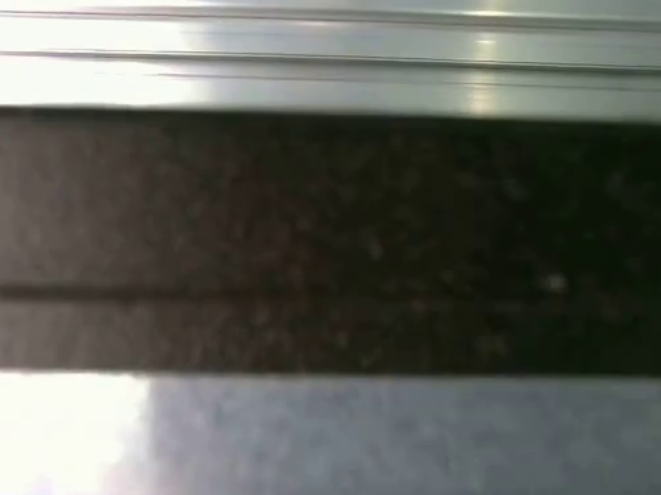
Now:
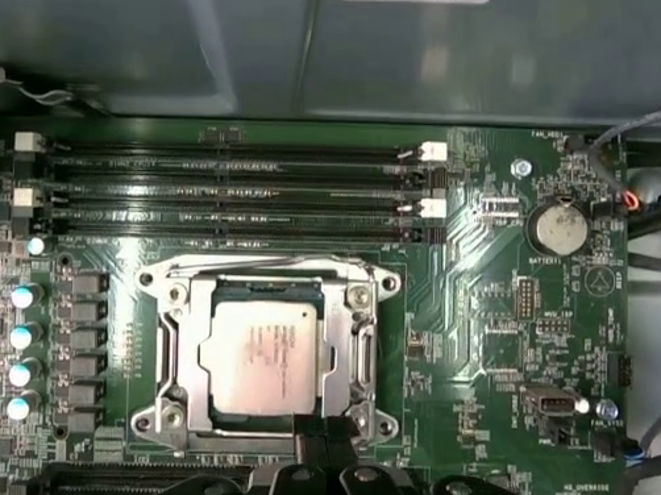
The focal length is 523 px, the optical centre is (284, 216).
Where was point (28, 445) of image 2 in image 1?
out of view
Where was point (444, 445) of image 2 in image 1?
out of view
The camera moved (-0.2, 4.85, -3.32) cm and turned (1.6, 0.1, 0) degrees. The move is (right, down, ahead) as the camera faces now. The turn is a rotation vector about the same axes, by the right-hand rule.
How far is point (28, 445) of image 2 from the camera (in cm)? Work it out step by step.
In image 1: out of view, so can't triangulate
Depth by eye ~ 19.9 cm
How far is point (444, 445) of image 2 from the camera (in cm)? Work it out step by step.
In image 1: out of view, so can't triangulate
Depth by eye ~ 20.2 cm
